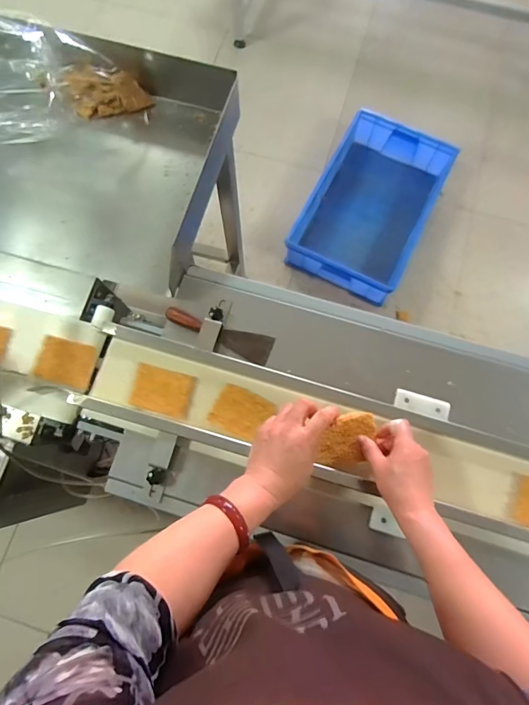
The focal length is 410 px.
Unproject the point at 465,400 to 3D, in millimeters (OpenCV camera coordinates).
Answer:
(317, 76, 645)

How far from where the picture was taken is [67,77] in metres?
0.738

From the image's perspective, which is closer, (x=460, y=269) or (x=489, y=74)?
(x=460, y=269)

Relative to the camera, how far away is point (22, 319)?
26.63 inches

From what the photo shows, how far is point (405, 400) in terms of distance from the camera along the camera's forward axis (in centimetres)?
63.9

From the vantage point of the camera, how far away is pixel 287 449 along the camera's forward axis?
1.626 ft

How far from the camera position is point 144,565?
0.360m

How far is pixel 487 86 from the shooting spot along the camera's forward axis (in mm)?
1648

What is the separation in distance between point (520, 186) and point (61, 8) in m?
2.074

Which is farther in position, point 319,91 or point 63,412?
point 319,91

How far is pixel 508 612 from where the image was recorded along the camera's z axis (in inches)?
15.75

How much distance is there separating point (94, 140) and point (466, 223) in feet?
4.085

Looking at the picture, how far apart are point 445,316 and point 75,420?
4.133ft

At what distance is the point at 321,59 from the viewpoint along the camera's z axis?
169.1 cm

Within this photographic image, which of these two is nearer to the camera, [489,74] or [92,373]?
[92,373]

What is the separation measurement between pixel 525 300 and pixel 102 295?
146.4 cm

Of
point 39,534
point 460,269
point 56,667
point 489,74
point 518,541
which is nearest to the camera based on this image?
point 56,667

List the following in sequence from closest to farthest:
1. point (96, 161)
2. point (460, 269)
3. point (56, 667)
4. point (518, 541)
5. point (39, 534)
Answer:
point (56, 667), point (518, 541), point (96, 161), point (39, 534), point (460, 269)

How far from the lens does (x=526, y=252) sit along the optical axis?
149.1 cm

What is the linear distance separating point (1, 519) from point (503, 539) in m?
0.827

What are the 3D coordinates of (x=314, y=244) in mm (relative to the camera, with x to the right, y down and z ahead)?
(178, -382, 1445)

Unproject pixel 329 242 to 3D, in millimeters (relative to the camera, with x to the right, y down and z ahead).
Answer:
(229, -391, 1453)

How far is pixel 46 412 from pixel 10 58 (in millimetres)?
597
